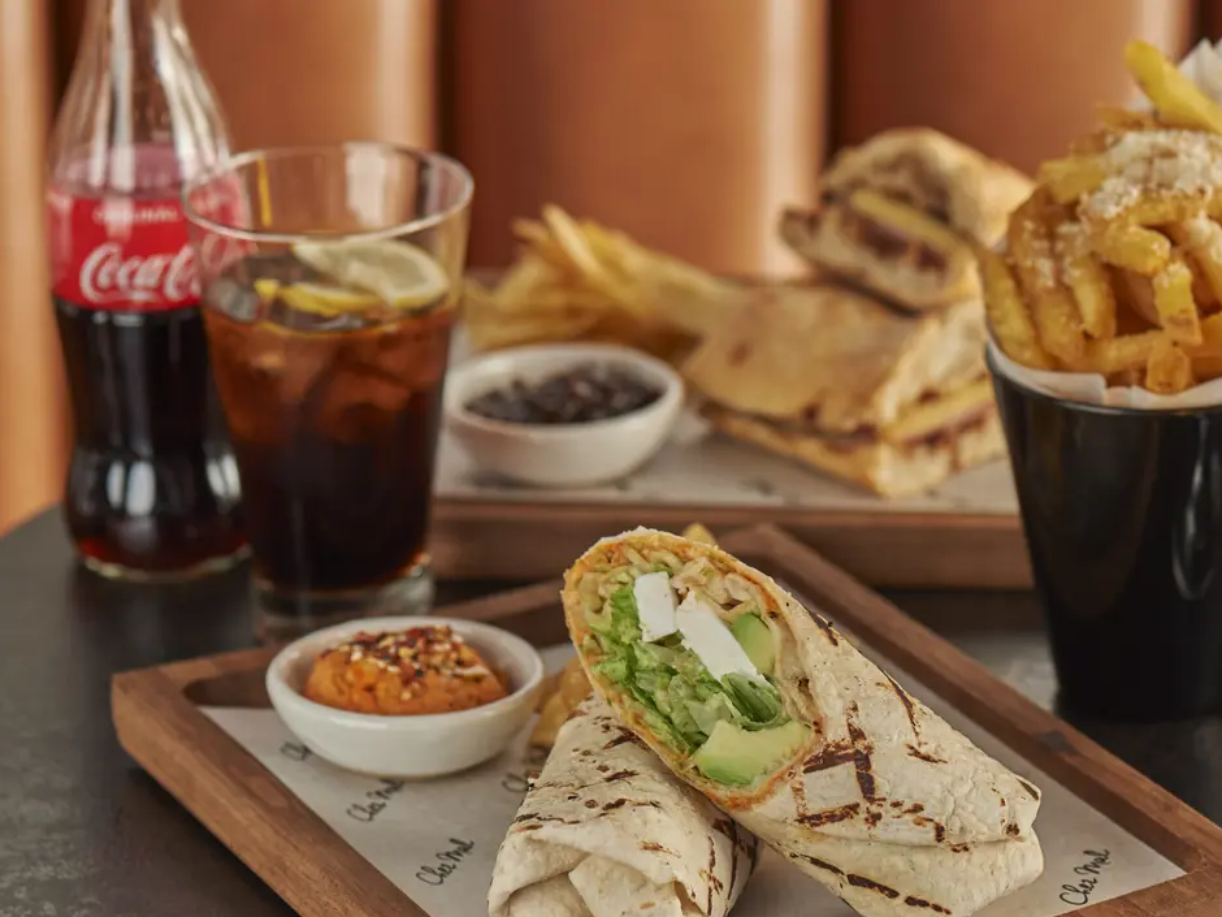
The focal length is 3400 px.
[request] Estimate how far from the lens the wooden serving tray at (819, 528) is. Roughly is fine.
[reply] 42 in
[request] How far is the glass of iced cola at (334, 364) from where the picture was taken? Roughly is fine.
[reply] 40 in
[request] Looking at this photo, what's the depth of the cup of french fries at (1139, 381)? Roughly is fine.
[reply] 37 in
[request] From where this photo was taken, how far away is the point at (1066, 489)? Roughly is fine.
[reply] 38 in
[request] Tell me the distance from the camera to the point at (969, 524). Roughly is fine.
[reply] 42 in
